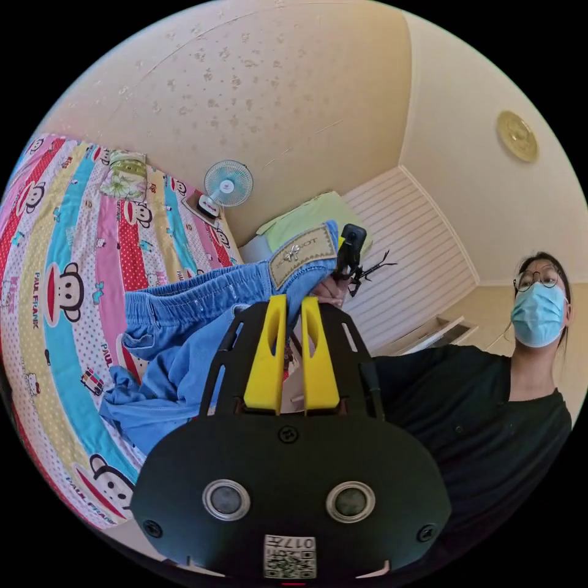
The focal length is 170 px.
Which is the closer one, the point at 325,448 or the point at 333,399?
the point at 325,448

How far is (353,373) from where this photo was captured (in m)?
0.071

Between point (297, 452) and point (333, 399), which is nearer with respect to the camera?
point (297, 452)

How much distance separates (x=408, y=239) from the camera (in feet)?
6.585

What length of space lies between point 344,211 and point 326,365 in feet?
7.540

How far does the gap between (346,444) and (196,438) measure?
5.0 cm

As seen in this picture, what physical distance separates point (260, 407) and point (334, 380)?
0.033m

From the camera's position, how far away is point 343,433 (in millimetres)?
46

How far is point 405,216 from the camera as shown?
1981mm

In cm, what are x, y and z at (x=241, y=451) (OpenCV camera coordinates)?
(-1.8, 4.8, 4.0)

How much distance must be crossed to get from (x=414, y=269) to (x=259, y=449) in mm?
2612

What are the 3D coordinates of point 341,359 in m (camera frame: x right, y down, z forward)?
(0.021, 0.028, 0.078)

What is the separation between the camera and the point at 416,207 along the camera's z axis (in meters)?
1.919

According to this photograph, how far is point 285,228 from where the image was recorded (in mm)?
2078

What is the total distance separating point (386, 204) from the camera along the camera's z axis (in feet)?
6.655

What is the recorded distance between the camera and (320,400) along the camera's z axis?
6.2 cm

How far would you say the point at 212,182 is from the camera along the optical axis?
1.020 metres

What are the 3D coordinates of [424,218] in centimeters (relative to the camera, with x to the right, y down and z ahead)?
(183.5, -118.7, 190.6)
